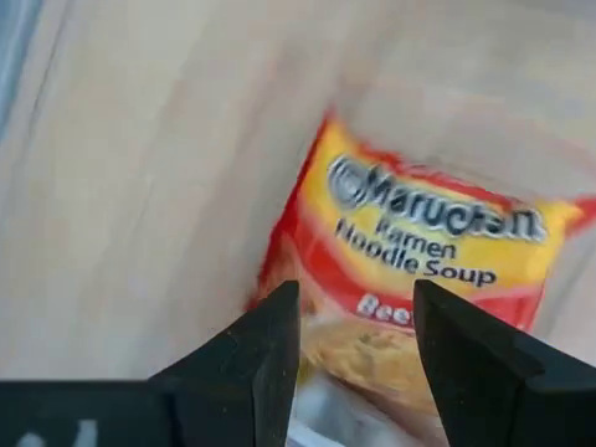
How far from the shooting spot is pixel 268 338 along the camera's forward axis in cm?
7.2

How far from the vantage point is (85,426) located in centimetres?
3.6

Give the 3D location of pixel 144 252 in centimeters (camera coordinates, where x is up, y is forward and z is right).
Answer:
(-1.5, 21.5, -7.9)

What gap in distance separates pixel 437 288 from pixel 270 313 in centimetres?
4.3

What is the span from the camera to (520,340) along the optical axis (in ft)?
0.225

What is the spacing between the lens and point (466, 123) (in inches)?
7.41

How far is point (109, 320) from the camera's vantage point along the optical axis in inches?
8.60

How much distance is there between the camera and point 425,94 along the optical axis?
0.628 feet

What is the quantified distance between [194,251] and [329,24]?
0.435 ft

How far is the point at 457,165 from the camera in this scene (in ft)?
0.620

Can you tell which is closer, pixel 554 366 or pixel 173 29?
pixel 554 366

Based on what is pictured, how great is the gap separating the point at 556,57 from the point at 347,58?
0.099m

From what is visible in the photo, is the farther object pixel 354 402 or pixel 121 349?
pixel 121 349

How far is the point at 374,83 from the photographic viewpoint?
0.195 meters

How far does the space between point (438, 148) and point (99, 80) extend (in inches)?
6.99

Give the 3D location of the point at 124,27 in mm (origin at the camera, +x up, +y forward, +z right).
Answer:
(102, 216, -90)

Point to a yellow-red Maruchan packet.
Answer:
(426,266)
